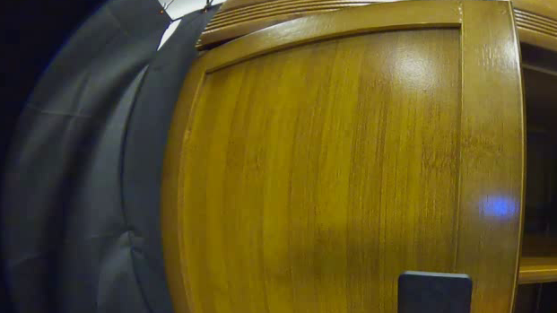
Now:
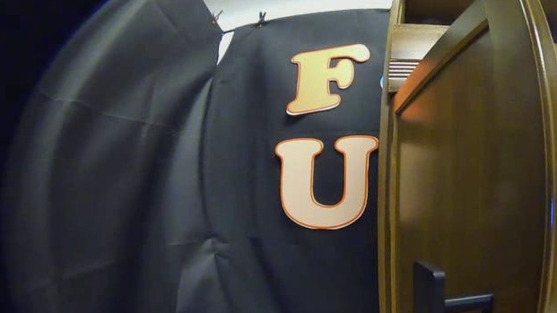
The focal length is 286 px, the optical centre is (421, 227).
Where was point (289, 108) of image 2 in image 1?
hidden
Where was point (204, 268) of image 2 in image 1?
[120, 262]
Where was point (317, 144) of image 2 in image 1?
hidden
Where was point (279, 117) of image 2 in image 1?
hidden
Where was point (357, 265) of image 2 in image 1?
hidden
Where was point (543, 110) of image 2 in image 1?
moved
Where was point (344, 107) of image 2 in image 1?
hidden
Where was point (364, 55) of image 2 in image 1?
hidden
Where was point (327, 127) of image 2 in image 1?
hidden
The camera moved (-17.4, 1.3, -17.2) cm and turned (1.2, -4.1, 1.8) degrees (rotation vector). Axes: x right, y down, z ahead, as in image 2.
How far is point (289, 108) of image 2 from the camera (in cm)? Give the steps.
In image 1: hidden, so can't triangulate
Estimated depth: about 84.6 cm
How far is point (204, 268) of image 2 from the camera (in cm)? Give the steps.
In image 1: (120, 262)
Lens distortion: too large to triangulate
Estimated depth: about 71.7 cm
